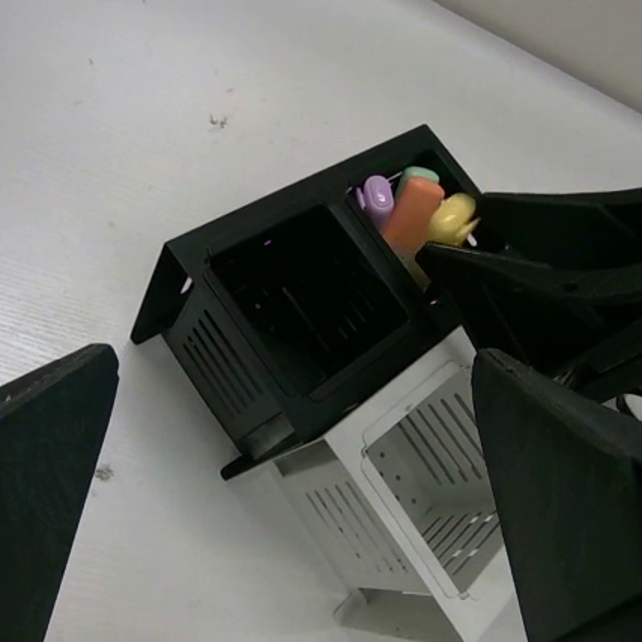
In a straight line, how far is the white slatted box near (381,495) from the fingertips? In m, please. Round it.
0.12 m

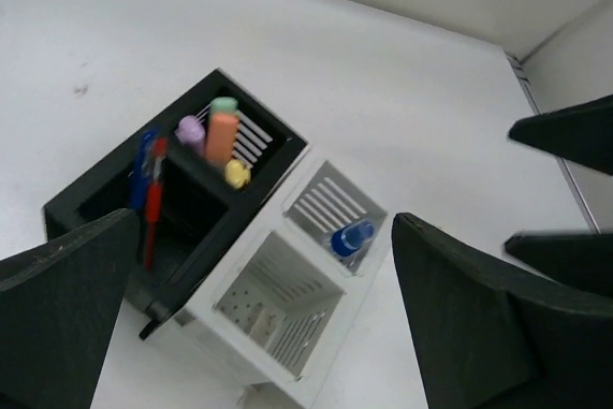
In a straight line, how far is the red pen near (155,193) from the fingertips? In m, please. Round it.
0.18 m

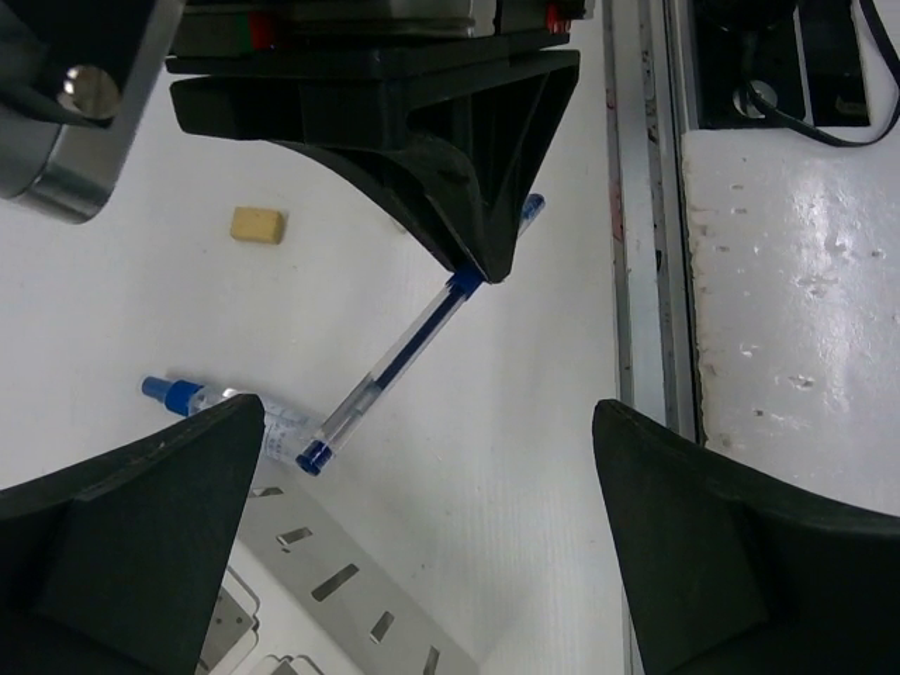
In a straight line, how far is the beige eraser near (260,225) from the fingertips? In m, please. Round it.
0.28 m

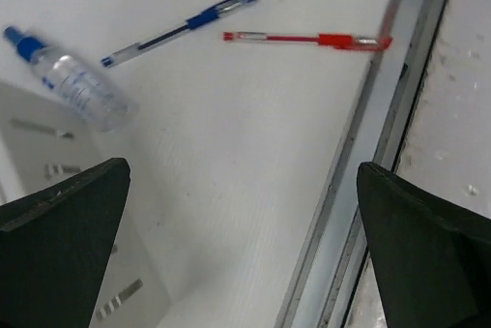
In a straight line, how far is the bottle near (89,94) from the fingertips? In m, please. Round it.
0.21 m

